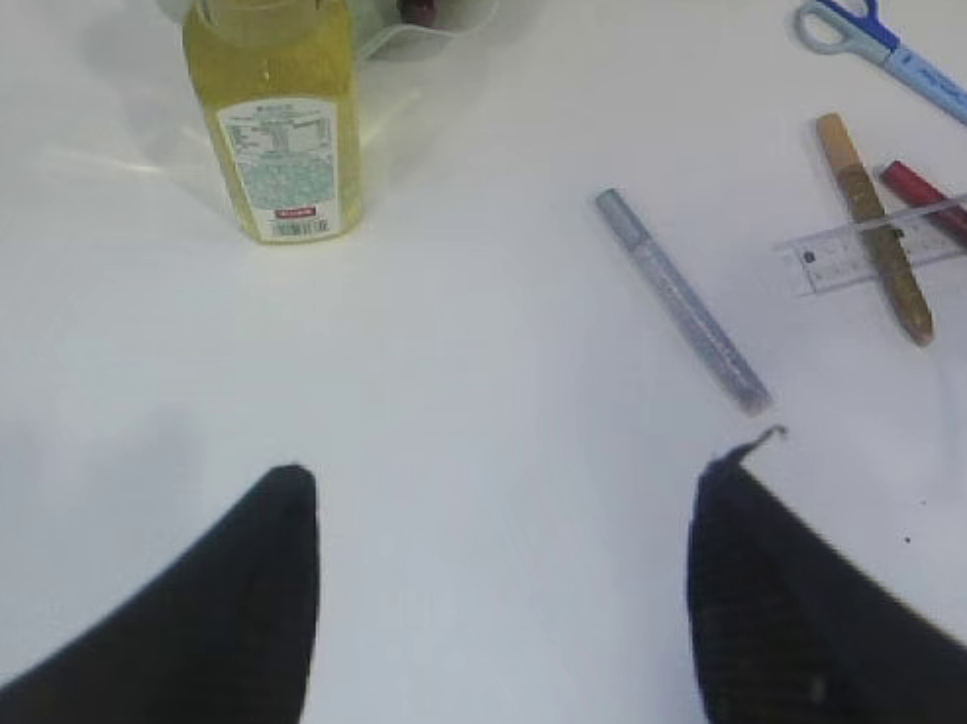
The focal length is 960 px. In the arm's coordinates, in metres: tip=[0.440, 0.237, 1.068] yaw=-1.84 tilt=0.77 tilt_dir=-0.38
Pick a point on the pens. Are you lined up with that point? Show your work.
Pens: at (683, 299)
Where the gripper would land if it went straight down: (418, 635)
Gap right in the image ≈ 0.120 m
Gap up in the image ≈ 0.150 m
Image right, in the arm's axes = (cos(yaw), sin(yaw)) = (cos(-1.84), sin(-1.84)) = (-0.266, -0.964)
Image up, in the arm's axes = (-sin(yaw), cos(yaw)) = (0.964, -0.266)
Move = gap right × image right + gap up × image up = 0.120 × (-0.266, -0.964) + 0.150 × (0.964, -0.266) = (0.113, -0.156) m
Goal = tip + move = (0.440, 0.237) + (0.113, -0.156) = (0.553, 0.081) m
Length of the move = √(0.113² + (-0.156)²) = 0.193 m
Lined up (within 0.02 m)? 0.193 ≥ 0.02, so no
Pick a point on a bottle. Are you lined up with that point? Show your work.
Bottle: at (267, 55)
Where the gripper would land if it went straight down: (418, 635)
Gap right in the image ≈ -0.063 m
Gap up in the image ≈ 0.179 m
Image right, in the arm's axes = (cos(yaw), sin(yaw)) = (cos(-1.84), sin(-1.84)) = (-0.266, -0.964)
Image up, in the arm's axes = (-sin(yaw), cos(yaw)) = (0.964, -0.266)
Move = gap right × image right + gap up × image up = -0.063 × (-0.266, -0.964) + 0.179 × (0.964, -0.266) = (0.189, 0.013) m
Goal = tip + move = (0.440, 0.237) + (0.189, 0.013) = (0.629, 0.250) m
Length of the move = √(0.189² + 0.013²) = 0.189 m
Lined up (within 0.02 m)? 0.189 ≥ 0.02, so no
